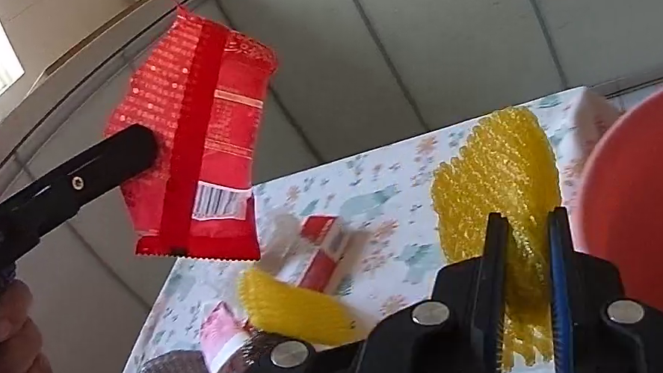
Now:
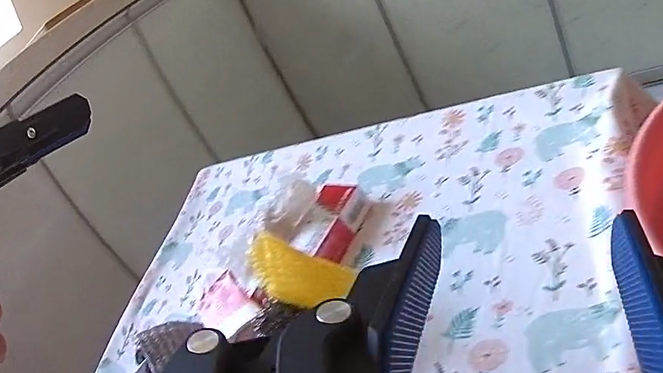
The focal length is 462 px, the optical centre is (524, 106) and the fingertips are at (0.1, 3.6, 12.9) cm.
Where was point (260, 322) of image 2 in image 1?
[248, 350]
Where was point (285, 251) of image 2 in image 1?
[268, 284]
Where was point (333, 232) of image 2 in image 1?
[316, 262]
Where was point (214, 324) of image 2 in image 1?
[211, 353]
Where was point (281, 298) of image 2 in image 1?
[265, 328]
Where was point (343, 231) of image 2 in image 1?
[325, 261]
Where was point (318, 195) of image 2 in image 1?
[302, 227]
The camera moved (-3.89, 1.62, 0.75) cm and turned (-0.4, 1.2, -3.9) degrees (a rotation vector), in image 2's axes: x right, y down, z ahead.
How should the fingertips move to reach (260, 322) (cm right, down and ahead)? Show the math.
Same point in image 1: (248, 350)
Lens distortion: too large to triangulate
Depth by eye ≈ 22.6 cm
Right of the camera ≈ -16.2 cm
Down from the camera ≈ 13.2 cm
Offset = (right, down, depth) - fingertips = (-16.2, 13.2, 22.6) - (0.1, 3.6, 12.9) = (-16.3, 9.6, 9.7) cm
If I closed now, would that point be between the fingertips? no
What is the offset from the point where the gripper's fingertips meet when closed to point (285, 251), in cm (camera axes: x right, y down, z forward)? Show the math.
Same point in image 1: (268, 284)
Lens distortion: too large to triangulate
Depth by eye ≈ 24.8 cm
Right of the camera ≈ -14.8 cm
Down from the camera ≈ 9.0 cm
Offset = (right, down, depth) - fingertips = (-14.8, 9.0, 24.8) - (0.1, 3.6, 12.9) = (-14.9, 5.4, 11.9) cm
If I closed now, would that point be between the fingertips? no
